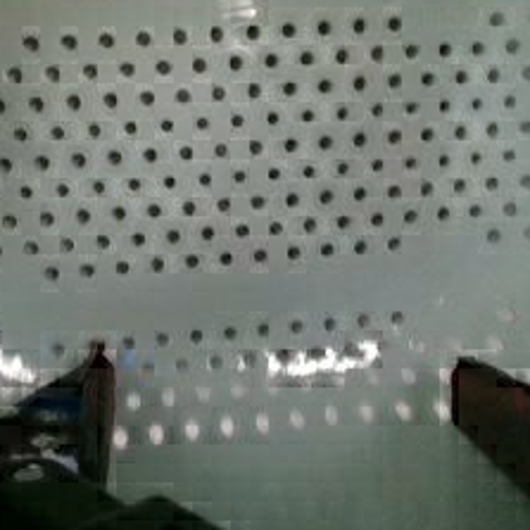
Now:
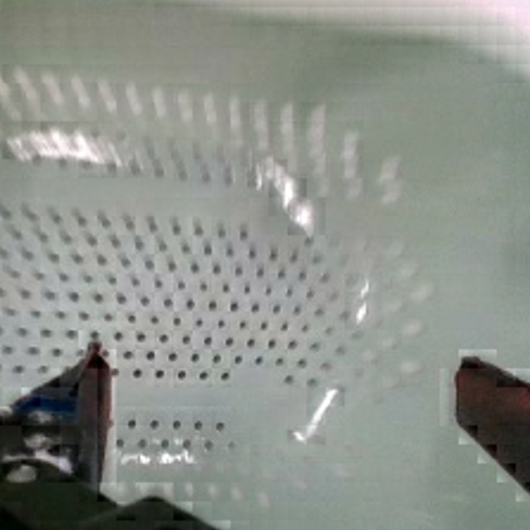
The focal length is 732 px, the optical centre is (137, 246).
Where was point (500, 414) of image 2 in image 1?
on the gripper
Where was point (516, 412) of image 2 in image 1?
on the gripper
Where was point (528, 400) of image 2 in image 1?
on the gripper
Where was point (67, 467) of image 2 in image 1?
on the gripper
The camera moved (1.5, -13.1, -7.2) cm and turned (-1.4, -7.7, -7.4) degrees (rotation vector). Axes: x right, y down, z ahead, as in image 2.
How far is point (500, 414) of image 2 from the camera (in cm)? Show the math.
Match in image 1: it moves with the camera, so can't triangulate
Depth by eye ~ 15.3 cm
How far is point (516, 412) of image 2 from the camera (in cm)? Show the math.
Match in image 1: it moves with the camera, so can't triangulate
Depth by eye ~ 14.5 cm
